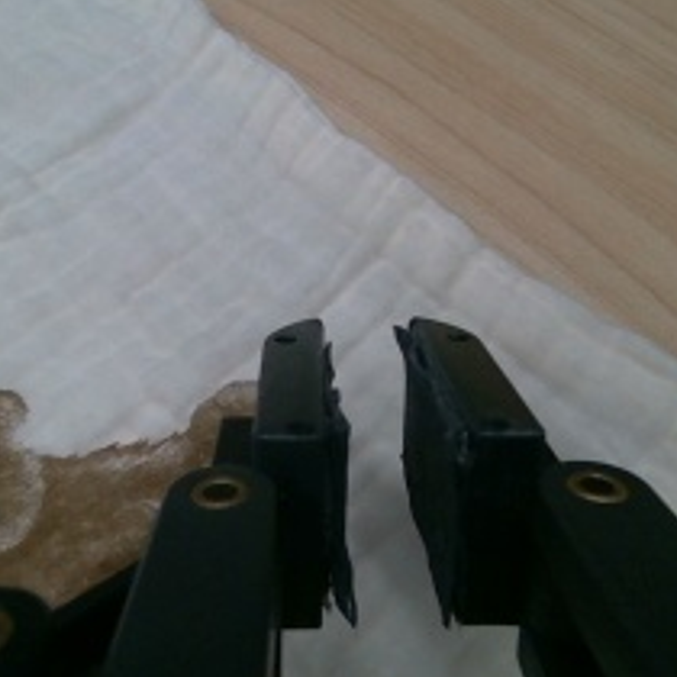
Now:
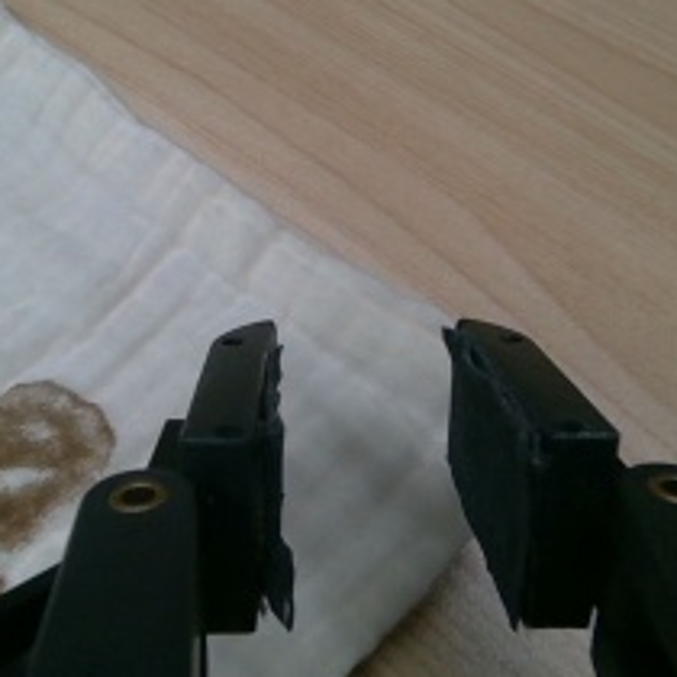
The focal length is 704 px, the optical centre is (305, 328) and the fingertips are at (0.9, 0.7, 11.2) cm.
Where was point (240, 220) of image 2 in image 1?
[442, 236]
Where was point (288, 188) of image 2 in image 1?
[485, 205]
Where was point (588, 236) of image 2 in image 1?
out of view
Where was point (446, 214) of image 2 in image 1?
[647, 239]
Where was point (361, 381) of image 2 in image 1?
[562, 403]
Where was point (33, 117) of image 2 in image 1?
[239, 122]
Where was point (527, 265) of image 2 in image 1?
out of view
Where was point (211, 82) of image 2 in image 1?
[409, 93]
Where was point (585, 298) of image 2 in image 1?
out of view
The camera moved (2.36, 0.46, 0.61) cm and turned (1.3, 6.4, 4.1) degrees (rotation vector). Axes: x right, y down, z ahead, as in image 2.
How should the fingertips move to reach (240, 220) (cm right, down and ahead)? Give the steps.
Match in image 1: (442, 236)
Lens distortion: small
Without the rotation = (442, 236) rotated by (-1.3, -6.4, -4.1) degrees = (355, 247)
Shift in x = 355 - 240 = 115 px
Pixels from centre = 355 - 305 = 50 px
Depth = (focal length * move right - pixels from centre * move ahead) / shift = (704 * 2.36 - 50 * 0.61) / 115 = (1661.44 - 30.5) / 115 = 1630.94 / 115 = 14.2 cm
Right of the camera = (x - centre x) * depth / focal length = (240 - 305) * 14.2 / 704 = -1.3 cm
Down from the camera = (y - centre y) * depth / focal length = (220 - 328) * 14.2 / 704 = -2.2 cm
From the fingertips = (right, down, depth) - fingertips = (-1.3, -2.2, 14.2) - (0.9, 0.7, 11.2) = (-2.2, -2.9, 3.0) cm
Between the fingers? no
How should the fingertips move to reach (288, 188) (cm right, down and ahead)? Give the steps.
Match in image 1: (485, 205)
Lens distortion: small
Without the rotation = (485, 205) rotated by (-1.3, -6.4, -4.1) degrees = (394, 214)
Shift in x = 394 - 288 = 106 px
Pixels from centre = 394 - 305 = 89 px
Depth = (focal length * move right - pixels from centre * move ahead) / shift = (704 * 2.36 - 89 * 0.61) / 106 = (1661.44 - 54.29) / 106 = 1607.15 / 106 = 15.2 cm
Right of the camera = (x - centre x) * depth / focal length = (288 - 305) * 15.2 / 704 = -0.4 cm
Down from the camera = (y - centre y) * depth / focal length = (188 - 328) * 15.2 / 704 = -3.0 cm
From the fingertips = (right, down, depth) - fingertips = (-0.4, -3.0, 15.2) - (0.9, 0.7, 11.2) = (-1.3, -3.7, 4.0) cm
Between the fingers? no
